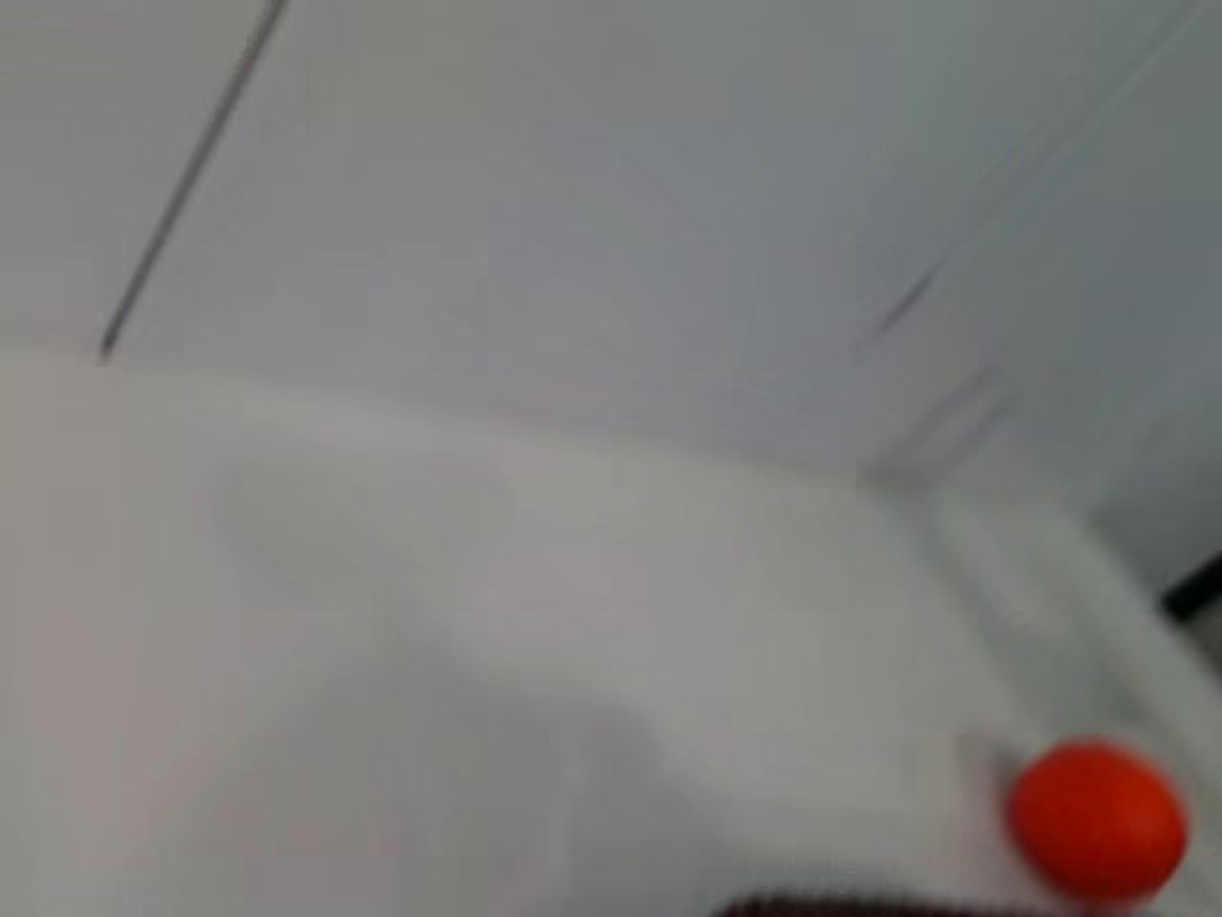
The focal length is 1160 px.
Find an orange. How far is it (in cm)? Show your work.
Position in the image: (1098, 824)
Edge pixels: (1042, 878), (1154, 766)
Size in pixels = √((1154 - 1042)² + (878 - 766)²) = 158 px
Actual size ≈ 7.8 cm
Depth = focal length · actual size / size in pixels = 1160 · 7.8 / 158 = 57.3 cm
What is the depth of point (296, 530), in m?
0.467
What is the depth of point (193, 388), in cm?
49.0
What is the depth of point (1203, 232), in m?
0.692
